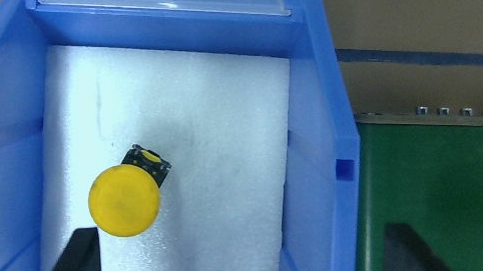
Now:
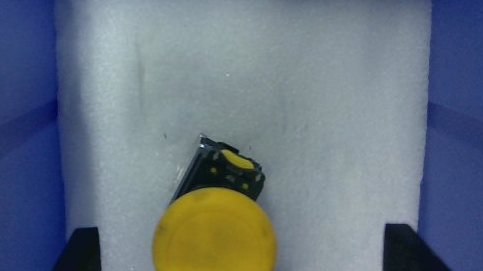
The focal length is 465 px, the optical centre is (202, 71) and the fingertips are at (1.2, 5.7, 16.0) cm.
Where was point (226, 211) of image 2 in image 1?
[130, 176]
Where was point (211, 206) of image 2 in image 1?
[123, 173]
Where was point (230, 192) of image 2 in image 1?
[135, 167]
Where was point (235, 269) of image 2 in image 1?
[134, 211]
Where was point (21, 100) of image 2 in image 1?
[21, 113]
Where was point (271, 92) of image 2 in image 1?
[183, 118]
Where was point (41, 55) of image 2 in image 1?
[36, 87]
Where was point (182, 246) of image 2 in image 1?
[105, 196]
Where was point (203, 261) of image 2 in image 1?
[116, 205]
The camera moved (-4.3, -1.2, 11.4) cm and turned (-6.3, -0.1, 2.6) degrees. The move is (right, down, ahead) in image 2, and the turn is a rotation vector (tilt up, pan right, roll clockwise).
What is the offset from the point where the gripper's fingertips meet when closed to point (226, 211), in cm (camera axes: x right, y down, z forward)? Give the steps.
Same point in image 1: (130, 176)
Lens distortion: small
With the camera's turn undone = (130, 176) rotated by (6.3, 0.1, -2.6) degrees = (136, 126)
Parallax in x = 136 - 226 = -90 px
Pixels from centre = 136 - 202 = -66 px
Depth = (focal length · move right - pixels from centre · move ahead) / parallax = (465 · (-4.3) - (-66) · 11.4) / (-90) = (-1999.5 - (-752.4)) / (-90) = -1247.1 / (-90) = 13.9 cm
Right of the camera = (x - centre x) · depth / focal length = (226 - 202) · 13.9 / 465 = 0.7 cm
Down from the camera = (y - centre y) · depth / focal length = (211 - 71) · 13.9 / 465 = 4.2 cm
From the fingertips = (right, down, depth) - fingertips = (0.7, 4.2, 13.9) - (1.2, 5.7, 16.0) = (-0.5, -1.5, -2.1) cm
Between the fingers? no
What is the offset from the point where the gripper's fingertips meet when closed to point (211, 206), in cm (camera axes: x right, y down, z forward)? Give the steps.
Same point in image 1: (123, 173)
Lens distortion: small
With the camera's turn undone = (123, 173) rotated by (6.3, 0.1, -2.6) degrees = (129, 124)
Parallax in x = 129 - 211 = -82 px
Pixels from centre = 129 - 202 = -73 px
Depth = (focal length · move right - pixels from centre · move ahead) / parallax = (465 · (-4.3) - (-73) · 11.4) / (-82) = (-1999.5 - (-832.2)) / (-82) = -1167.3 / (-82) = 14.2 cm
Right of the camera = (x - centre x) · depth / focal length = (211 - 202) · 14.2 / 465 = 0.3 cm
Down from the camera = (y - centre y) · depth / focal length = (206 - 71) · 14.2 / 465 = 4.1 cm
From the fingertips = (right, down, depth) - fingertips = (0.3, 4.1, 14.2) - (1.2, 5.7, 16.0) = (-0.9, -1.6, -1.8) cm
Between the fingers? maybe
